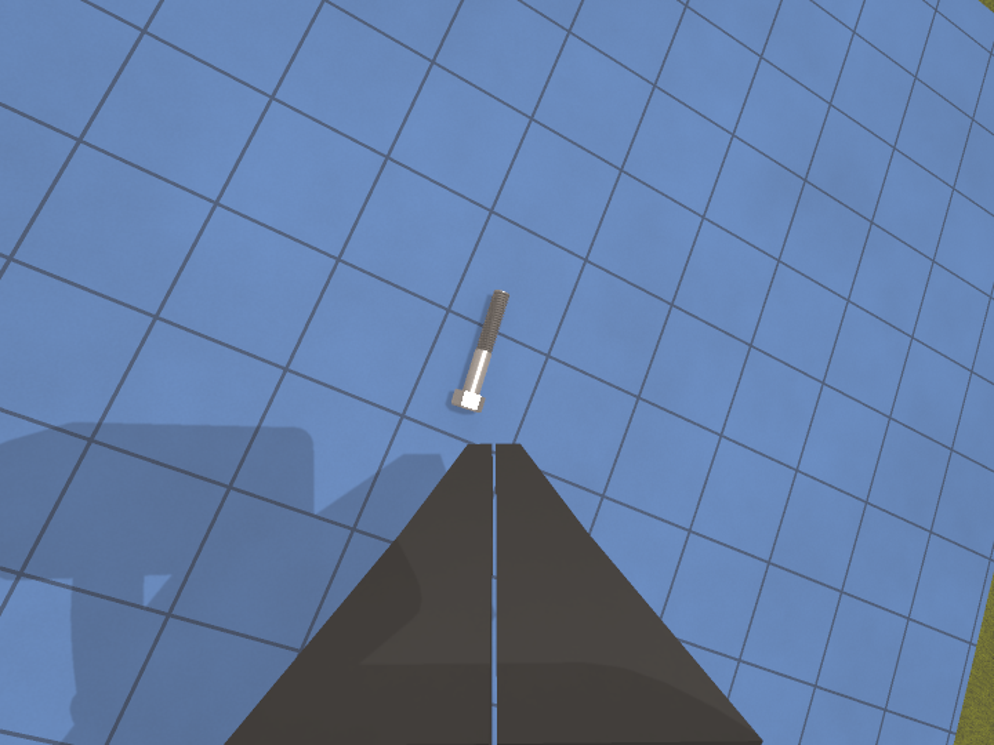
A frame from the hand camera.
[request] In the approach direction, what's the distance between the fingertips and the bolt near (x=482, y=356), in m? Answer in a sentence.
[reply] To be level with the bolt near (x=482, y=356), the gripper must still advance 0.045 m.
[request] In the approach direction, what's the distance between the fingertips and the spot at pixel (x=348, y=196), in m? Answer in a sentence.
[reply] To be level with the spot at pixel (x=348, y=196), the gripper must still advance 0.070 m.
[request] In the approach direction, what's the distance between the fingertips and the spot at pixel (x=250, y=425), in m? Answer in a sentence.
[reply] To be level with the spot at pixel (x=250, y=425), the gripper must still advance 0.026 m.
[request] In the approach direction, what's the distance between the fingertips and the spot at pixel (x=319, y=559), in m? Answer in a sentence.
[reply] To be level with the spot at pixel (x=319, y=559), the gripper must still advance 0.008 m.
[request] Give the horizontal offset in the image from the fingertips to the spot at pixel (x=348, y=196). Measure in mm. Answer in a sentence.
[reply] Compared with the fingertips, the spot at pixel (x=348, y=196) sits off to the side by 48 mm to the left.
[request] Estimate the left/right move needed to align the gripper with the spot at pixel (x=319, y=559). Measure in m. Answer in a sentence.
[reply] The side offset from the fingertips to the spot at pixel (x=319, y=559) works out to 0.055 m to the left.
